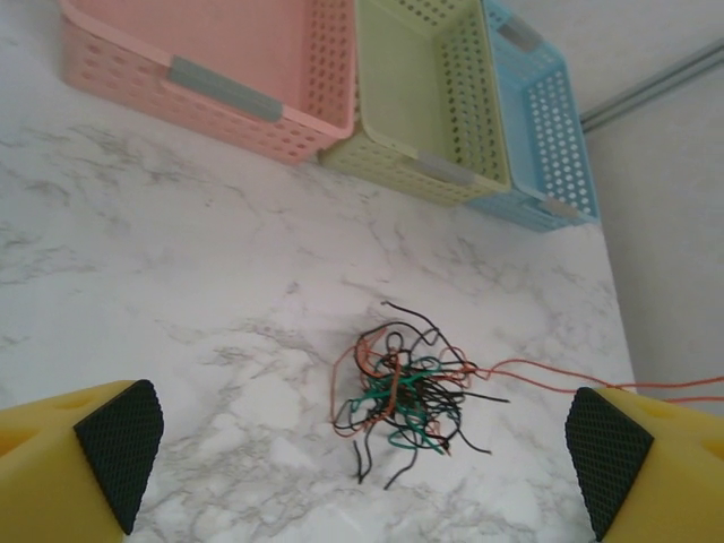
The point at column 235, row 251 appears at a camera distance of 14.3 inches.
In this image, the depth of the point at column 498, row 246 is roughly 23.3 inches.
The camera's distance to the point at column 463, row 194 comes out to 19.7 inches.
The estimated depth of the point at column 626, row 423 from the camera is 3.0 inches.
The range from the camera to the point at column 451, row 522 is 16.7 inches.
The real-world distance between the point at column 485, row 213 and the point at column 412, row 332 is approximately 9.0 inches.
